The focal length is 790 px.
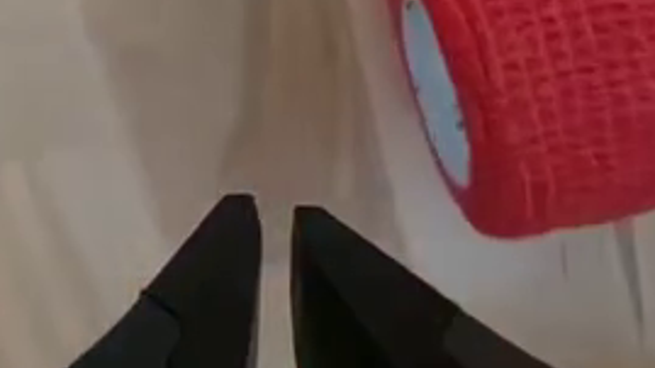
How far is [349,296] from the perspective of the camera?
7.9 centimetres

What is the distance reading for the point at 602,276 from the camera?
0.528 feet

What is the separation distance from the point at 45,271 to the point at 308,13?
0.071 m

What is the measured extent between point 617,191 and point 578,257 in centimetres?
5.8

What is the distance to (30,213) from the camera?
0.470 feet

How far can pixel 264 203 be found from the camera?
0.485ft

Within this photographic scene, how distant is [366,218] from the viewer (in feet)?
0.495

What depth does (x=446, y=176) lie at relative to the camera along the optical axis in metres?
0.115

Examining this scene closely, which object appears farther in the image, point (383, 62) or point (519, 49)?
point (383, 62)

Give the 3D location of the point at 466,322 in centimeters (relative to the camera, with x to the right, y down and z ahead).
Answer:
(1.2, 1.2, 7.4)

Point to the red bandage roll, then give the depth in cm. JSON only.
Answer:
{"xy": [651, 42], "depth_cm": 9.6}

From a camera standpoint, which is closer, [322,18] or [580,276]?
[322,18]

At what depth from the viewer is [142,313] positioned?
71 mm

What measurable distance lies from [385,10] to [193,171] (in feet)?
0.148

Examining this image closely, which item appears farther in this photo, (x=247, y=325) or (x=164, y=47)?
(x=164, y=47)

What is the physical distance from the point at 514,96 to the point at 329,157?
55 mm

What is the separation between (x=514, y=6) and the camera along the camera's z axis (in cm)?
9.6

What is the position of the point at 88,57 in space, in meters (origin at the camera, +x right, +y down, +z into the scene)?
(-0.042, -0.022, 0.133)
